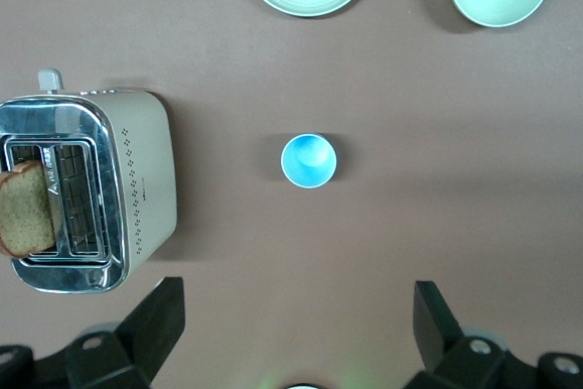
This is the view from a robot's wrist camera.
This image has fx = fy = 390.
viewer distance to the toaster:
452 millimeters
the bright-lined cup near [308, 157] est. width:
82 millimeters
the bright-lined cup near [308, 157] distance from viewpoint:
614 millimeters
